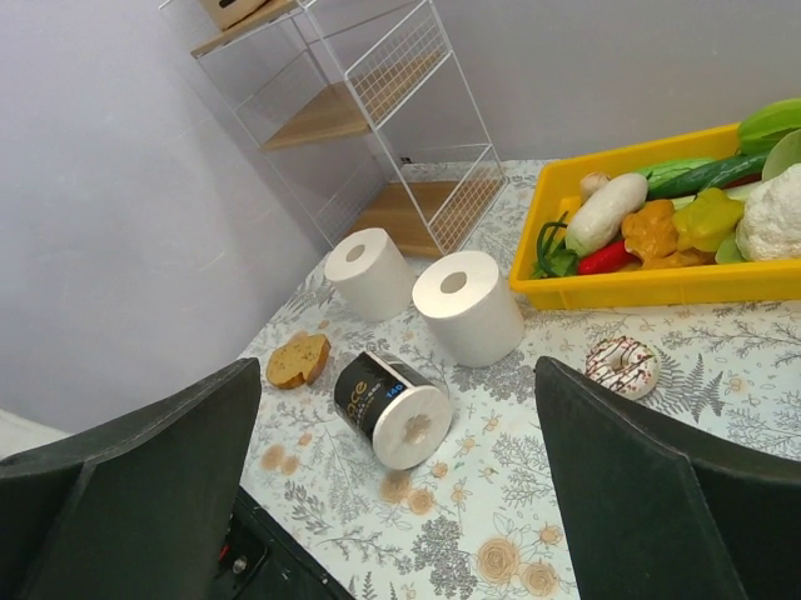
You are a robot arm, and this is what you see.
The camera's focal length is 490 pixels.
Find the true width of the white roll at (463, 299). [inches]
4.0 inches
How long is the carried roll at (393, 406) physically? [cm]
13.9 centimetres
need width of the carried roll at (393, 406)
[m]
0.090 metres
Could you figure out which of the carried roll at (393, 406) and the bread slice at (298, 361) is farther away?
The bread slice
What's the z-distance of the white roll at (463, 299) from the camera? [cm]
55.8 centimetres
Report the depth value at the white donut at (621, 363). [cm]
49.4 centimetres
